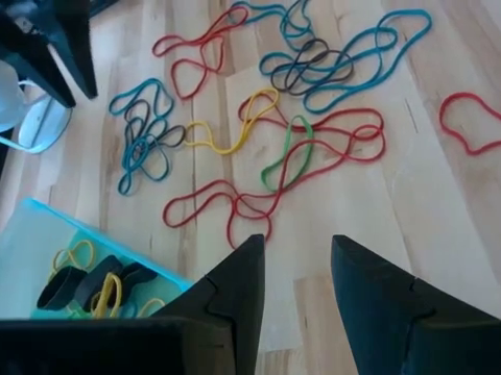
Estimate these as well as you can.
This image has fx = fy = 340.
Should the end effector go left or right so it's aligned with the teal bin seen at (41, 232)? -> Pretty sure it's left.
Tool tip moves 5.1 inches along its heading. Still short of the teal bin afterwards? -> yep
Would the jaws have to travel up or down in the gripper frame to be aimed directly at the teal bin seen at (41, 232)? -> You'd move down.
